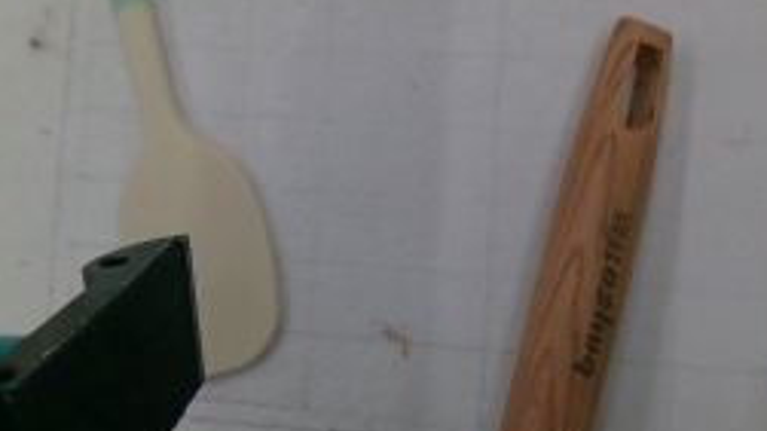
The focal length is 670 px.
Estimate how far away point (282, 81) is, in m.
0.185
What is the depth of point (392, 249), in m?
0.180
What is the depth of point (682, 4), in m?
0.174
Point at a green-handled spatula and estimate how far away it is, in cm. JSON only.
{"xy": [187, 194], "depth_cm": 18.7}
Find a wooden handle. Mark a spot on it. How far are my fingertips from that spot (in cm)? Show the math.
Where the fingertips would meet: pixel (482, 275), depth ≈ 11.4 cm
Wooden handle: pixel (588, 252), depth ≈ 15.5 cm
Forward = object depth − fingertip depth = 15.5 − 11.4 = 4.1 cm
Right of the fingertips ≈ 2.8 cm
Down from the fingertips ≈ -0.3 cm
Straight-line distance = √(forward² + right² + down²) = √(4.1² + 2.8² + (-0.3)²) = 5.0 cm
